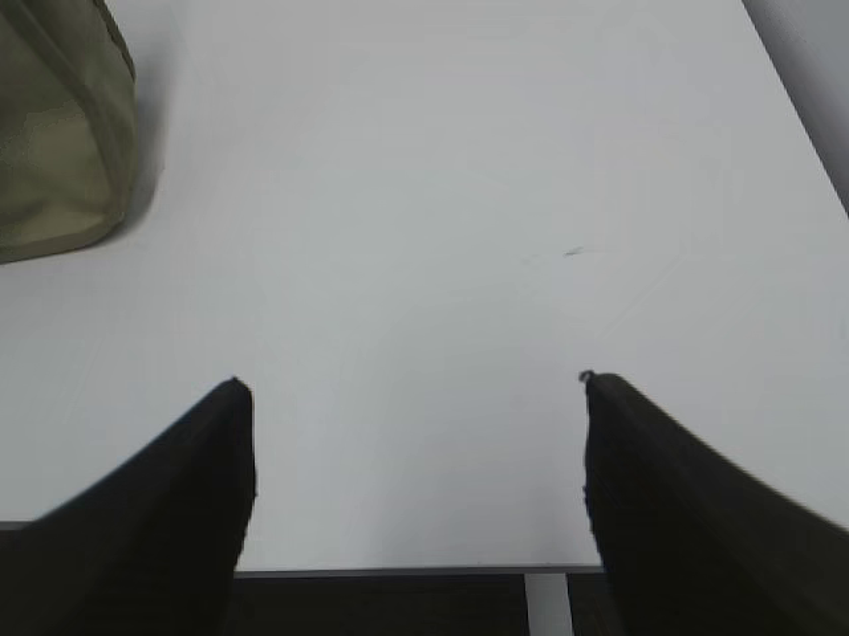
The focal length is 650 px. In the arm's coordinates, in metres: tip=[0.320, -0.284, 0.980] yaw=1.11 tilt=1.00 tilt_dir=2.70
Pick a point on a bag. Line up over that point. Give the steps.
Bag: at (66, 62)
Going straight down, the gripper lands at: (434, 599)
Error right in the picture: about -0.185 m
Error up in the picture: about 0.252 m
Picture right, in the arm's axes = (cos(yaw), sin(yaw)) = (cos(1.11), sin(1.11)) = (0.445, 0.896)
Picture up, in the arm's axes = (-sin(yaw), cos(yaw)) = (-0.896, 0.445)
Move = error right * picture right + error up * picture up = -0.185 * (0.445, 0.896) + 0.252 * (-0.896, 0.445) = (-0.308, -0.054) m
Target = tip + move = (0.320, -0.284) + (-0.308, -0.054) = (0.012, -0.338) m
Distance to move = sqrt((-0.308)^2 + (-0.054)^2) = 0.313 m
Lined up already (within 0.02 m)? 0.313 >= 0.02, so no
